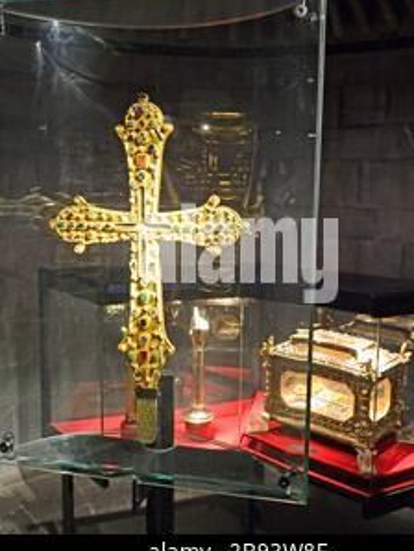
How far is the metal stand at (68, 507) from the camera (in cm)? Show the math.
Endpoints: (67, 474), (68, 533)
True size ~ 21.1 cm
Size in pixels = sqrt((68 - 67)**2 + (533 - 474)**2) = 59 px
Focal length ~ 630 px
Distance = focal length * true size / size in pixels = 630 * 21.1 / 59 = 225.3 cm
